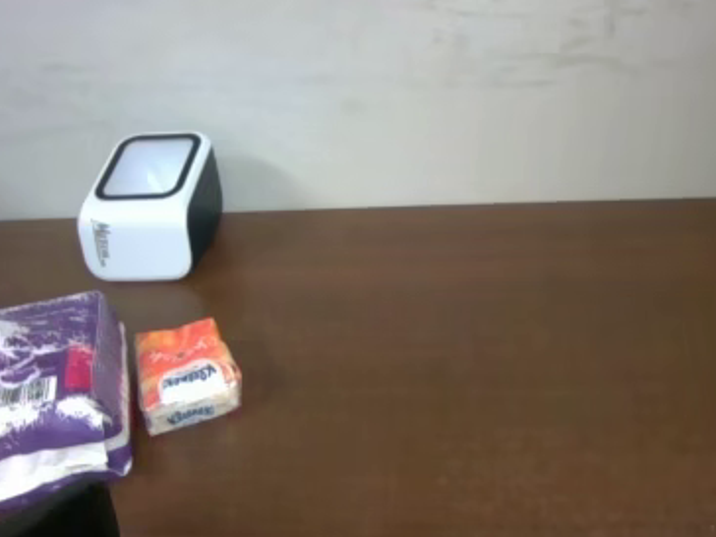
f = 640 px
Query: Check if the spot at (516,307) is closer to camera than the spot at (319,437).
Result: nope
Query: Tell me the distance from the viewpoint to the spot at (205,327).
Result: 42.1 centimeters
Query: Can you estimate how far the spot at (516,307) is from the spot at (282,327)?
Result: 16.8 centimeters
